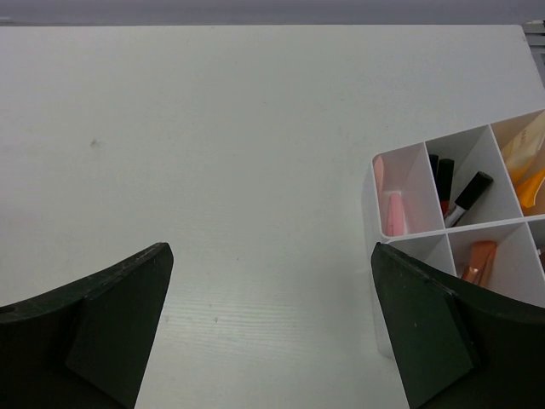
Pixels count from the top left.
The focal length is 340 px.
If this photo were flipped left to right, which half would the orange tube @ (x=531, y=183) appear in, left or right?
left

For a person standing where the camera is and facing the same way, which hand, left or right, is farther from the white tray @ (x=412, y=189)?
left

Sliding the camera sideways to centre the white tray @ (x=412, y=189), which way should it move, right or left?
right

